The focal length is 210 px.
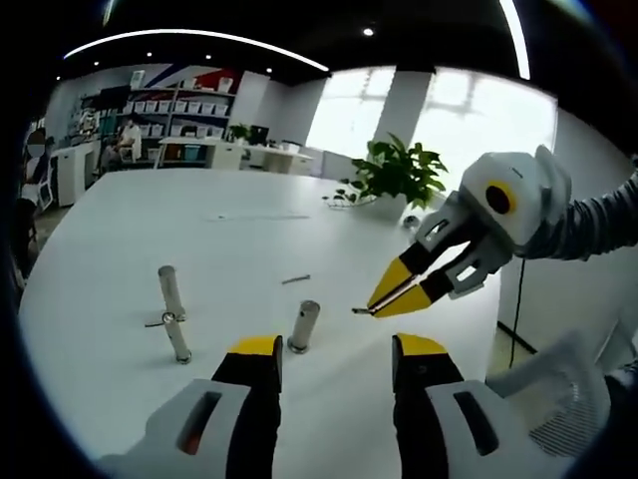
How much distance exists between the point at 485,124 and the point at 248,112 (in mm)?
5050

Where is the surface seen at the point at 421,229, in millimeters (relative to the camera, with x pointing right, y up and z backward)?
(77, 14, -171)

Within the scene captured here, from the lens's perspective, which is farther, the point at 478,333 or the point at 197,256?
the point at 478,333

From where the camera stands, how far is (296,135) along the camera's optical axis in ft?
14.613

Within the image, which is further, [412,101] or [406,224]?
[412,101]

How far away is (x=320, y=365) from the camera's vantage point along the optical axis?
0.203 metres

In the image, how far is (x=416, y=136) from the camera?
7.898 ft

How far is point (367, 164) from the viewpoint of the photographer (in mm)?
797

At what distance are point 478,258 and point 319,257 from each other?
308 millimetres

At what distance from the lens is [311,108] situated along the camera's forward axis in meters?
4.055

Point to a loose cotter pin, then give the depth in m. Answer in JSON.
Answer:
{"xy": [295, 279], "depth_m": 0.328}

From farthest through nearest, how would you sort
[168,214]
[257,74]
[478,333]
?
[257,74] > [168,214] > [478,333]

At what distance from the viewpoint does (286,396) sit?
158 mm

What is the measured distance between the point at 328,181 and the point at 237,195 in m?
0.827

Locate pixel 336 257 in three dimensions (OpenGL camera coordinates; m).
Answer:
(0.009, -0.027, -0.437)

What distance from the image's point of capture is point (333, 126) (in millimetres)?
3633

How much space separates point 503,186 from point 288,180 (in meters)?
1.029

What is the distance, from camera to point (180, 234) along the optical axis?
0.330m
